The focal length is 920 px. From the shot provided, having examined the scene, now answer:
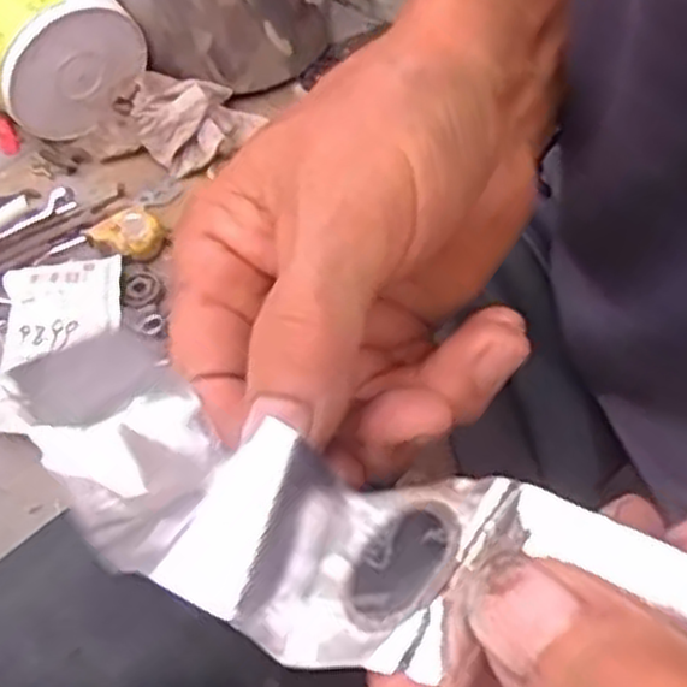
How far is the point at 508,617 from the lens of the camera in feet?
0.43

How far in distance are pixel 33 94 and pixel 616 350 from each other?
868 mm

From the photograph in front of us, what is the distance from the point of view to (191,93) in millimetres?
1013

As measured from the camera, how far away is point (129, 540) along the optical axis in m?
0.17

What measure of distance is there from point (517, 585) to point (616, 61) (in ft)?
0.48

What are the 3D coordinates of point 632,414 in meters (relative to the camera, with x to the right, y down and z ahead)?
(0.086, 0.020, 0.279)

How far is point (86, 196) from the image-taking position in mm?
1008

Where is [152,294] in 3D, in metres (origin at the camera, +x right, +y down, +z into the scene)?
(-0.190, -0.051, 0.902)

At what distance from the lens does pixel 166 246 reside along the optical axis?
0.96 m

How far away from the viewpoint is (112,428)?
0.655 feet

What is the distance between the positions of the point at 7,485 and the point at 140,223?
0.29 m

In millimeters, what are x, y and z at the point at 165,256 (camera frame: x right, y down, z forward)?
(-188, -93, 957)

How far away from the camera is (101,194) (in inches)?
39.85

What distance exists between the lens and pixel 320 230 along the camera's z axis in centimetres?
19.2

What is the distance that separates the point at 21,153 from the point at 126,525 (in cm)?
99.2

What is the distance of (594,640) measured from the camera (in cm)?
12.2

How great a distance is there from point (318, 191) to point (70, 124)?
944mm
